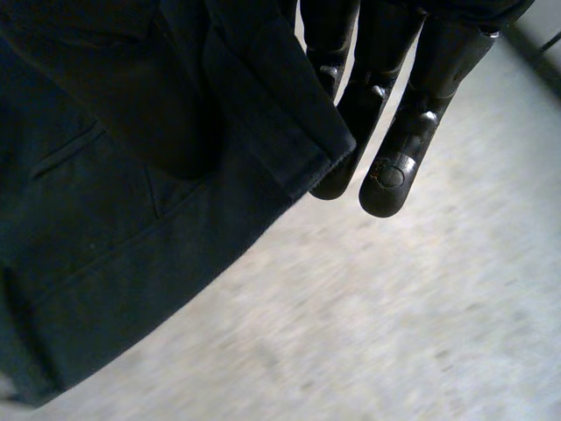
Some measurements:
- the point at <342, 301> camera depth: 61.2 cm
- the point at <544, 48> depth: 115.2 cm
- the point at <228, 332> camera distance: 52.7 cm
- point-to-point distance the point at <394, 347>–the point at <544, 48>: 117.9 cm
